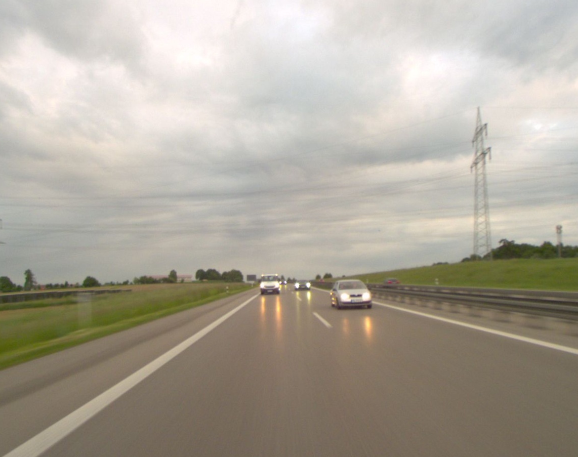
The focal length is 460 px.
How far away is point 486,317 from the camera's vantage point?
17798 mm

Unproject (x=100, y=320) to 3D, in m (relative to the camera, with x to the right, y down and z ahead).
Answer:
(-8.33, 4.08, 19.82)

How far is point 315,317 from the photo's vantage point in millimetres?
18544

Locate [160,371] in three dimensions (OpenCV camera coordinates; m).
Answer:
(-2.44, 2.71, 8.42)

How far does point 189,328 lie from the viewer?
629 inches

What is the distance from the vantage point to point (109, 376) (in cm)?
802

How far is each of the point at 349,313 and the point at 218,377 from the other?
13070 mm

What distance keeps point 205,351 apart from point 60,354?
3.54 metres

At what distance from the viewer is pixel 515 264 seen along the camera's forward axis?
196 feet

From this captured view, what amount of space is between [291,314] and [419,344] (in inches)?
423

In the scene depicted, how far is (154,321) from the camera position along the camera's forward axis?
19.1 meters

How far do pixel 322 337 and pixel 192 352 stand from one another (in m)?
3.60

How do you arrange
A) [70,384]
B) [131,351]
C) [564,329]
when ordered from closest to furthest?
1. [70,384]
2. [131,351]
3. [564,329]

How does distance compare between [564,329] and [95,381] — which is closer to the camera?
[95,381]

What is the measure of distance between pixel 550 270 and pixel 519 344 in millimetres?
44512

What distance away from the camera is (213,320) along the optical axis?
1930 cm

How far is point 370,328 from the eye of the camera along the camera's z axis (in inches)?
555

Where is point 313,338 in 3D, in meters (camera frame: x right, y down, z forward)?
(0.67, 3.01, 12.32)

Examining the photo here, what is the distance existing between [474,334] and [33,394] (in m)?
10.2

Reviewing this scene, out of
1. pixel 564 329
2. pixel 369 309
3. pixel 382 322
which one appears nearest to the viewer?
pixel 564 329

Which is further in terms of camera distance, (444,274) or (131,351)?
(444,274)

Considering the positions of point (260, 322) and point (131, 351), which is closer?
point (131, 351)

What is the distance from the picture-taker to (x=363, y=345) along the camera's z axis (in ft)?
35.4
